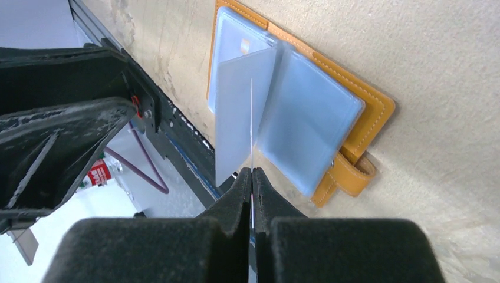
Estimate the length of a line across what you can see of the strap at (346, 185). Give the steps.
True size ≈ 2.4 cm
Edges: (327, 171), (358, 194)
Size in pixels = √((358 - 327)² + (194 - 171)²) = 39 px
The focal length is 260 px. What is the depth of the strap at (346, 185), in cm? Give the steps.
Depth = focal length × true size / size in pixels = 260 × 2.4 / 39 = 16.0 cm
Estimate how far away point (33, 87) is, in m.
0.132
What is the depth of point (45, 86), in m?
0.135
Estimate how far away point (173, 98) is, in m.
0.342
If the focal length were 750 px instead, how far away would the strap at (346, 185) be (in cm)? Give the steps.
Depth = focal length × true size / size in pixels = 750 × 2.4 / 39 = 46.2 cm
